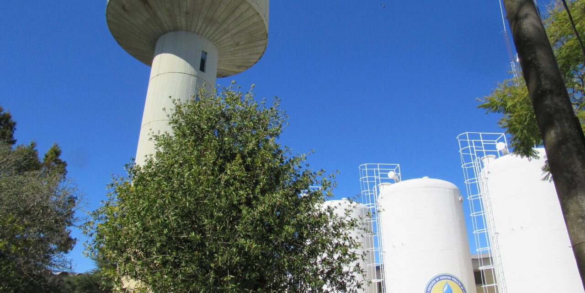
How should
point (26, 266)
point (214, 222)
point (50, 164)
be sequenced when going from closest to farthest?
1. point (214, 222)
2. point (26, 266)
3. point (50, 164)

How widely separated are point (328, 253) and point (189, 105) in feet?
15.9

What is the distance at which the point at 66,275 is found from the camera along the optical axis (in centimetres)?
3036

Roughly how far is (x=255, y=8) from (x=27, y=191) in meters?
13.0

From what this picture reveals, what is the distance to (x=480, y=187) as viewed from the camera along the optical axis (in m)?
20.4

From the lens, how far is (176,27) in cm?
1817

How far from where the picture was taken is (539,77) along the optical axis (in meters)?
3.35

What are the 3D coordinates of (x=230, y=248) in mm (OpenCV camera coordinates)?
(-1149, 1873, 7121)

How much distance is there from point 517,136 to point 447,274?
33.2 feet

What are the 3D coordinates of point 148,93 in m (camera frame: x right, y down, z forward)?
(-6.49, -2.38, 17.41)

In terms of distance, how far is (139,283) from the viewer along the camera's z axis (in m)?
7.97

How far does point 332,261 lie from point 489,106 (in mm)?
7439

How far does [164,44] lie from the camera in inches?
718

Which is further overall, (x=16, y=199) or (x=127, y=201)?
(x=16, y=199)

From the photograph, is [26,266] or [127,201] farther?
[26,266]

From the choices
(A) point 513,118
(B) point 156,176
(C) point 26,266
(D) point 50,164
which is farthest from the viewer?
(D) point 50,164

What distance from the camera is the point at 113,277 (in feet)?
28.2

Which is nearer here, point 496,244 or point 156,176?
point 156,176

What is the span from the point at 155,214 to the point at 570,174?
256 inches

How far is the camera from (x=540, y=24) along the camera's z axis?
354 cm

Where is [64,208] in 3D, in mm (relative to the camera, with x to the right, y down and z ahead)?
(-11221, 3067, 19000)

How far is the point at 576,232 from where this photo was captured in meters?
2.80

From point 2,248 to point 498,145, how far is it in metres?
22.3
